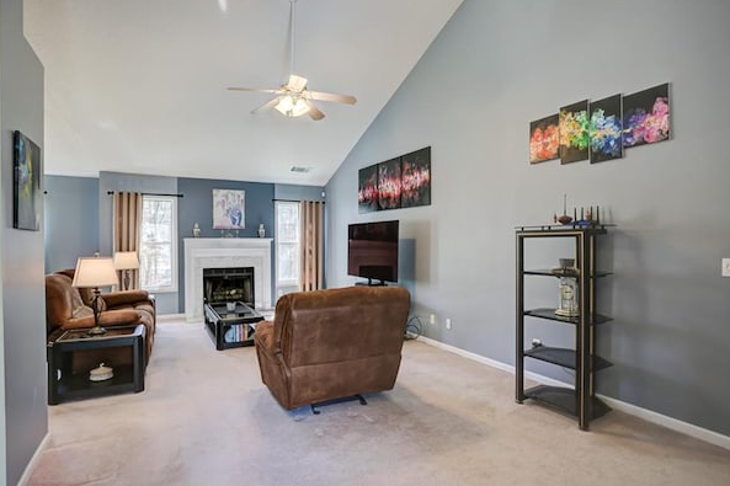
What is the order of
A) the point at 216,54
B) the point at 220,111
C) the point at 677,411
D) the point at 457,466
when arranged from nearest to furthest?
the point at 457,466
the point at 677,411
the point at 216,54
the point at 220,111

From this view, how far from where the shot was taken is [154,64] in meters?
4.45

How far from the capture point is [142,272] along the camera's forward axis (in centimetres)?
678

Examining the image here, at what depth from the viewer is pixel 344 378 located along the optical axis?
120 inches

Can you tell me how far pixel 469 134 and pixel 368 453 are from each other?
3499 millimetres

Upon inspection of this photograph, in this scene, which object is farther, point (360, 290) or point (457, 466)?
point (360, 290)

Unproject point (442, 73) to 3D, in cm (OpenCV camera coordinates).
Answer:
(97, -211, 489)

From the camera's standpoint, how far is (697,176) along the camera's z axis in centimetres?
268

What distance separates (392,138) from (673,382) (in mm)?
4390

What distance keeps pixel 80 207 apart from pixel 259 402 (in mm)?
5879

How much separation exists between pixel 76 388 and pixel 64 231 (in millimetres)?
4728

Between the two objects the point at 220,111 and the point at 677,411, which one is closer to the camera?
the point at 677,411

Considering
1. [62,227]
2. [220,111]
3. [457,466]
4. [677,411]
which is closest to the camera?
[457,466]

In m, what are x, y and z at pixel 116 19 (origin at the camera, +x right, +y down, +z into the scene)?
(-2.42, -2.18, 3.85)

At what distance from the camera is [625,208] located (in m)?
3.07

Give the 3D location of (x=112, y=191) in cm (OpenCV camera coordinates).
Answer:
(-415, -85, 651)

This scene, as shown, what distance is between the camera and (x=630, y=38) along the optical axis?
3.02m

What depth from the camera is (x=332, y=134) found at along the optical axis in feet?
21.0

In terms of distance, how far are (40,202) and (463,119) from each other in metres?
4.01

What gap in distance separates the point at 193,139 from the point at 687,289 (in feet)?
20.0

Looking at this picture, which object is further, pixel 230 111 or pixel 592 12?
pixel 230 111

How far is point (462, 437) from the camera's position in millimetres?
2662

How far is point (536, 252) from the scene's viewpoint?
3.78m
